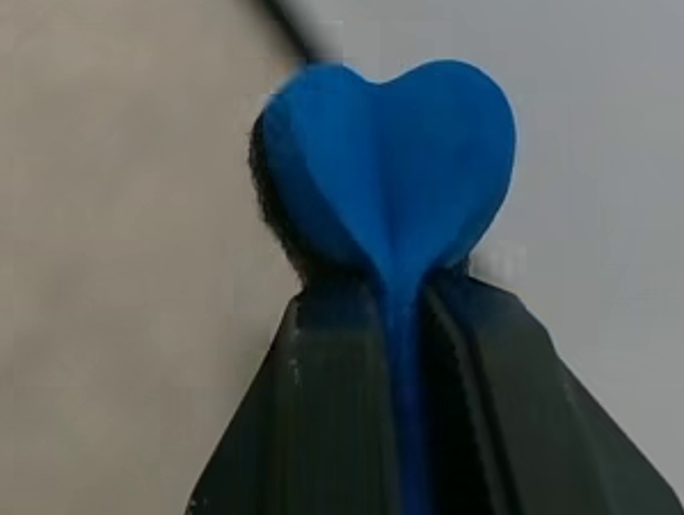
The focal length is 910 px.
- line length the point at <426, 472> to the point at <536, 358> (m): 0.018
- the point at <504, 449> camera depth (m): 0.070
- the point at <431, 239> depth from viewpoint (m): 0.099
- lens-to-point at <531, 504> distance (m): 0.066
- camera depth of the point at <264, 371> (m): 0.080
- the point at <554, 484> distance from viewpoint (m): 0.067
